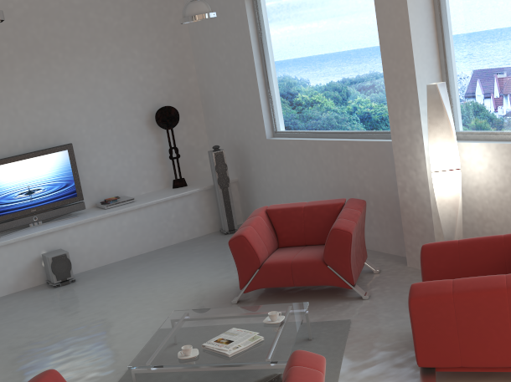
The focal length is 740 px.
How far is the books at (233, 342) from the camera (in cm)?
539.2
